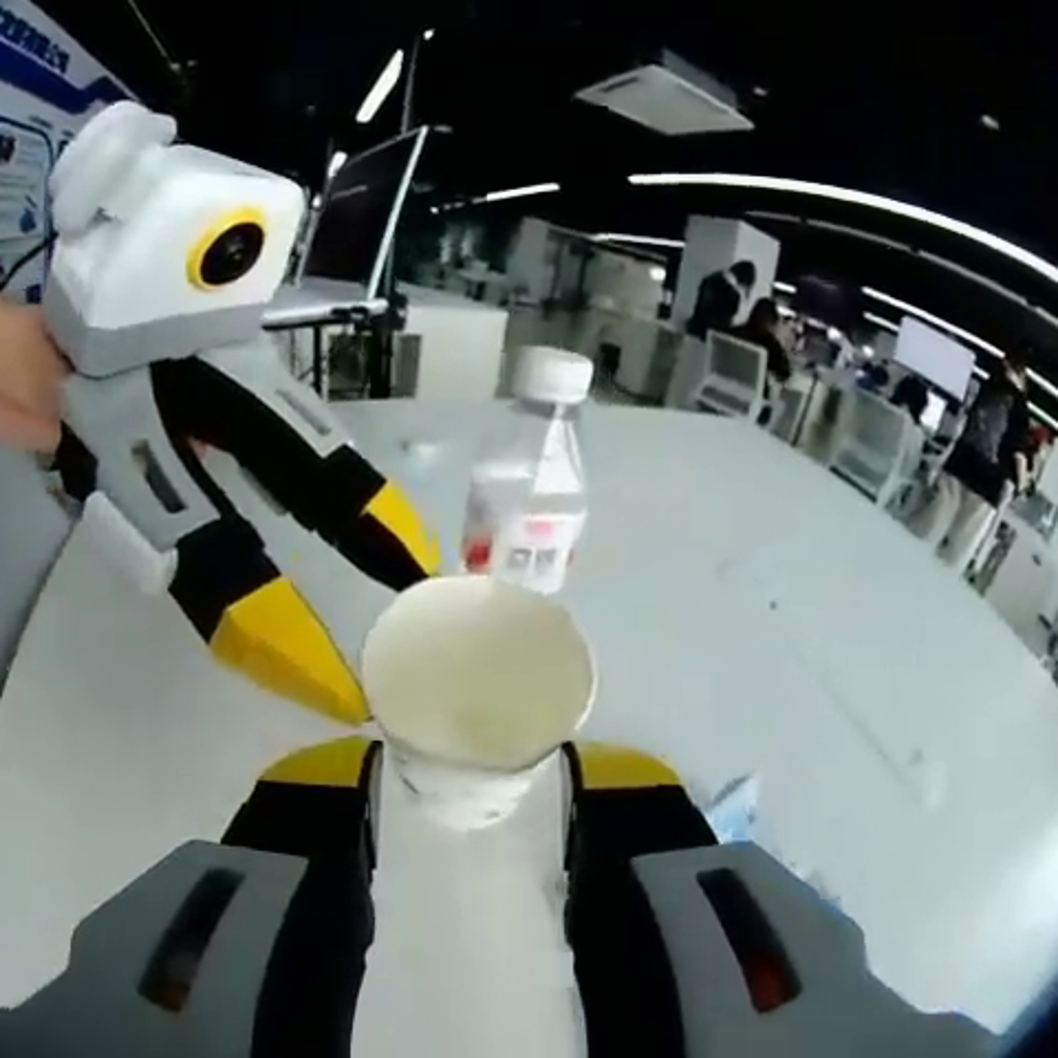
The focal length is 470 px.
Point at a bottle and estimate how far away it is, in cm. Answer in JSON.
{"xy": [527, 505], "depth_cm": 20.2}
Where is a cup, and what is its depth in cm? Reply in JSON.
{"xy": [479, 666], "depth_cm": 13.0}
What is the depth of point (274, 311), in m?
0.454
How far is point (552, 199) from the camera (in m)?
3.931
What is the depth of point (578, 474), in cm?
20.8
